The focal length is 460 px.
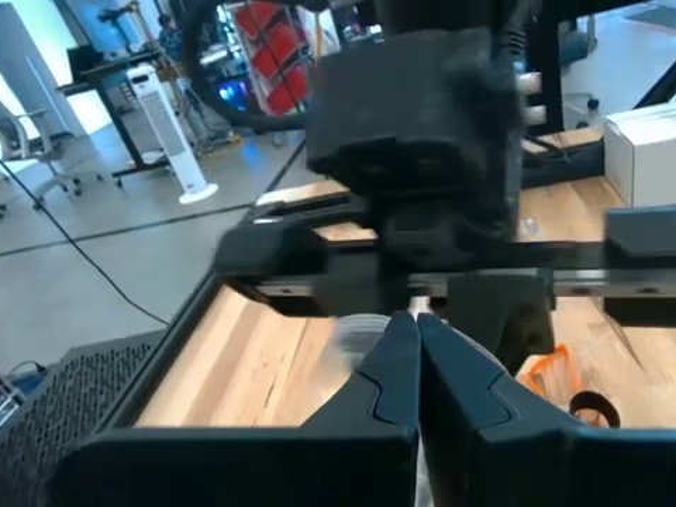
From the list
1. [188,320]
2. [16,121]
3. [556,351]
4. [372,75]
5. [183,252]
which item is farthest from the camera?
[16,121]

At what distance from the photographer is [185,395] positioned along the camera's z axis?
0.446 metres

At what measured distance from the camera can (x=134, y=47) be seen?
13.072 feet

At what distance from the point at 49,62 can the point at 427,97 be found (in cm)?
577.1

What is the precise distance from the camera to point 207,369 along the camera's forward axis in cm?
46.8

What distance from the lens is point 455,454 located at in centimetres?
6.9

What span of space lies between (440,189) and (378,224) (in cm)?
2.9

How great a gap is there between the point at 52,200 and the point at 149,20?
2.082 meters

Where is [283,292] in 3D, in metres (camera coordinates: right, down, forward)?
(-0.023, 0.017, 0.199)

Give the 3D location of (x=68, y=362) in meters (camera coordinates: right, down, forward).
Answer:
(-0.484, 0.197, 0.859)

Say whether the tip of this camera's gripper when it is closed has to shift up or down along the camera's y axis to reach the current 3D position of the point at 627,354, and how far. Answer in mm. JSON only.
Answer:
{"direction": "down", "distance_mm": 56}

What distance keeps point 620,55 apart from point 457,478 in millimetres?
4414

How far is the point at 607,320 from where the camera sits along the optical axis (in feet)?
1.175

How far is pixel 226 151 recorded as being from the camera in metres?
4.621

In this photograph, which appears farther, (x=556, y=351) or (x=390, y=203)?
(x=556, y=351)

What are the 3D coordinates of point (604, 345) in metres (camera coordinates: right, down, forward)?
(0.209, 0.072, 0.339)

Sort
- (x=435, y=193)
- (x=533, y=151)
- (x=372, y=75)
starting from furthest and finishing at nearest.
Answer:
(x=533, y=151) > (x=435, y=193) > (x=372, y=75)

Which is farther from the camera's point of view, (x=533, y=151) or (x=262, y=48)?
(x=262, y=48)

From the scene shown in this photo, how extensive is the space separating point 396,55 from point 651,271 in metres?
0.100

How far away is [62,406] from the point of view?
0.746 meters

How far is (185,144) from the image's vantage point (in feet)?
11.375

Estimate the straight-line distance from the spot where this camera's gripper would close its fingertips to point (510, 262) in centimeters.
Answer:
6.5

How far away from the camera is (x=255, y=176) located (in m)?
3.625

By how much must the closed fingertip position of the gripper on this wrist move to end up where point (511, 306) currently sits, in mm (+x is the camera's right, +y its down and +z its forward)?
(36, -3, 34)

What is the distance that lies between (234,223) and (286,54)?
5.209ft

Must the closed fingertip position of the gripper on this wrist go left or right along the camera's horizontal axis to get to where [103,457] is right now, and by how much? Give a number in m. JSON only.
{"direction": "left", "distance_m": 0.037}

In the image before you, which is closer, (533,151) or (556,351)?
(556,351)
